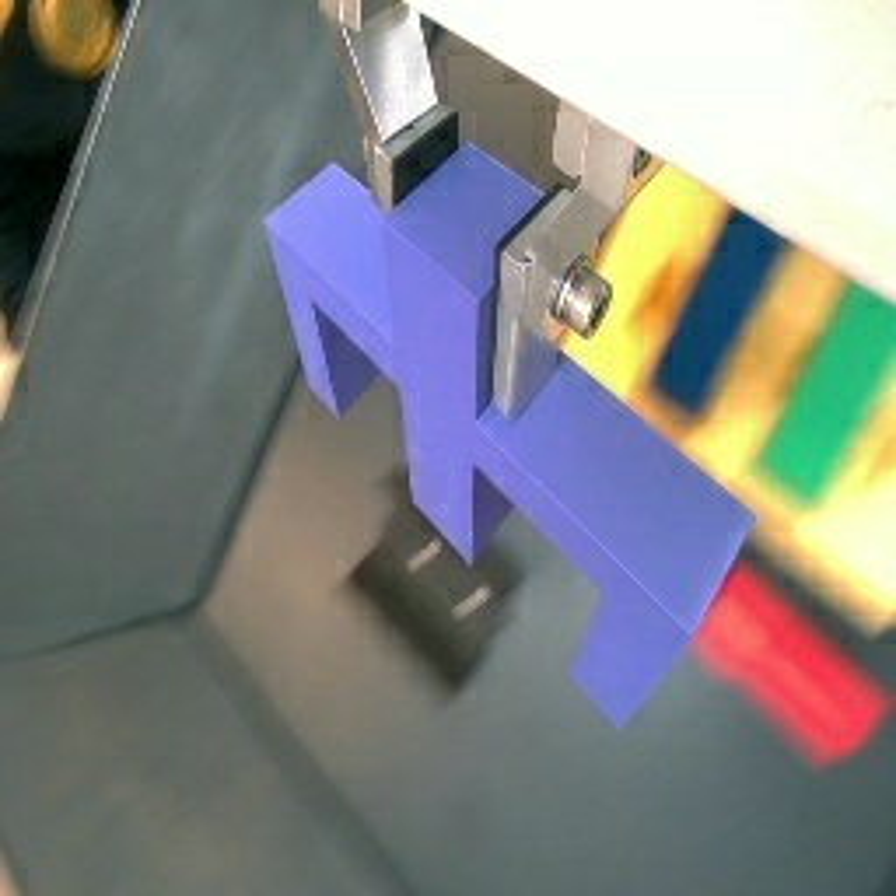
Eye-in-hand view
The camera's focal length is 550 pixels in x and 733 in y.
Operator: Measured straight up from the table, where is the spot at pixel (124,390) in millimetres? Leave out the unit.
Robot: 94
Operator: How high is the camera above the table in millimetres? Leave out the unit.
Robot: 436
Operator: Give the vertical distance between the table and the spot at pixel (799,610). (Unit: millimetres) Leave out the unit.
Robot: 0
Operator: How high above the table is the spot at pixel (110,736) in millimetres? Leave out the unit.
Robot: 79
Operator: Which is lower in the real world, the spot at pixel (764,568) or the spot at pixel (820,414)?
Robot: spot at pixel (764,568)
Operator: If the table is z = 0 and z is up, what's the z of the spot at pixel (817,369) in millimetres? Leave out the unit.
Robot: 80
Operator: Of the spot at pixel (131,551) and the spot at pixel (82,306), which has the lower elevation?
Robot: spot at pixel (131,551)
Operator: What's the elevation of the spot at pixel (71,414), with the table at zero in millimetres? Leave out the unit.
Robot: 118
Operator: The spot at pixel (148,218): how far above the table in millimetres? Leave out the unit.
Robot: 115
